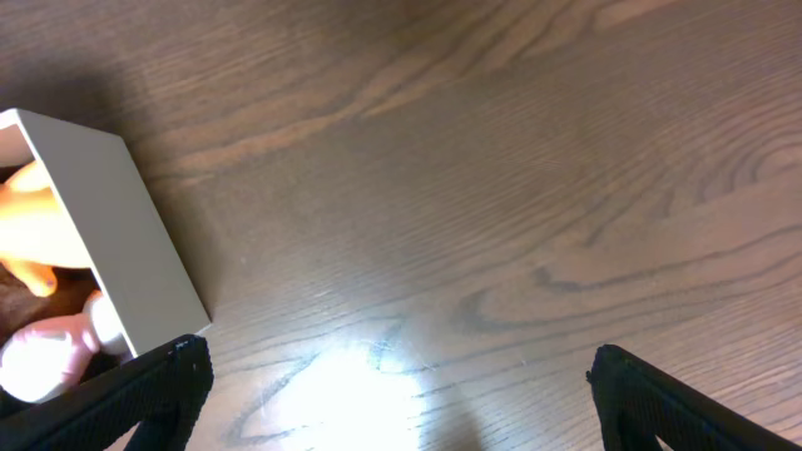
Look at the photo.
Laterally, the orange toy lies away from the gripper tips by 10in to the left.
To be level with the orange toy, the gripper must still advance 7in.
